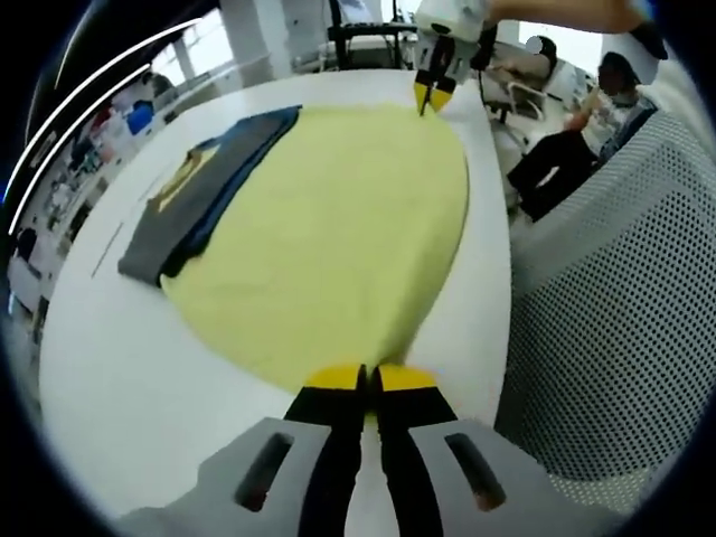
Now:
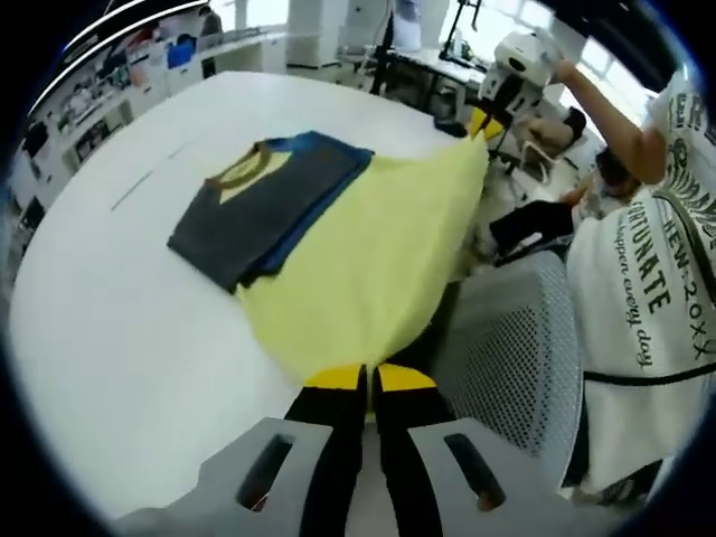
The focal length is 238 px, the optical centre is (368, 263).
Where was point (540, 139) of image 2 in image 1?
[521, 76]
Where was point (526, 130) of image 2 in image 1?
[503, 72]
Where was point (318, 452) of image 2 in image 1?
on the gripper
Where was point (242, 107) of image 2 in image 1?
[206, 129]
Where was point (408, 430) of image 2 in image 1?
on the gripper
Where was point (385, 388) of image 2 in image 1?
on the gripper
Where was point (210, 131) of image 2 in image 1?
[176, 161]
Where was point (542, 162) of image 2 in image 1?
[530, 100]
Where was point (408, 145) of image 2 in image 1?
[405, 95]
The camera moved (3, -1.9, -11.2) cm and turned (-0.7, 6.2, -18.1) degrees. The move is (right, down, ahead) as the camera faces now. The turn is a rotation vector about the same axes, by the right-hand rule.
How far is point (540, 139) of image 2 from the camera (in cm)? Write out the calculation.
In image 1: (521, 76)
Lens distortion: too large to triangulate
Depth ≈ 113.7 cm
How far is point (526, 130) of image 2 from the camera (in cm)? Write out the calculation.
In image 1: (503, 72)
Lens distortion: too large to triangulate
Depth ≈ 119.0 cm
